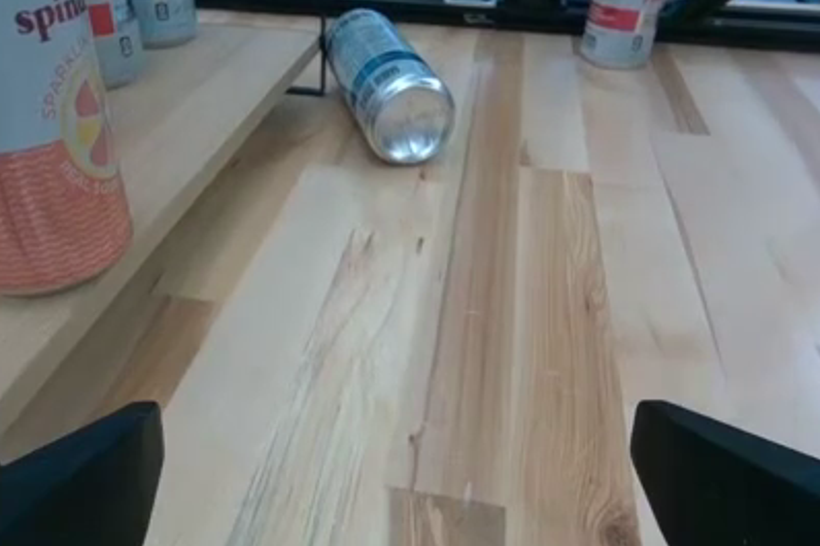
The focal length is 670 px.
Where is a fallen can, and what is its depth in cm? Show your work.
Pixel: (390, 85)
Edges: (347, 106), (428, 66)
Size in the image = √((428 - 347)² + (106 - 66)²) = 90 px
Real size ≈ 5.9 cm
Distance from the camera = focal length × real size / size in the image = 670 × 5.9 / 90 = 43.9 cm
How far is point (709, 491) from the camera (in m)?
0.088
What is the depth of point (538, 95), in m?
0.541
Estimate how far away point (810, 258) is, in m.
0.364
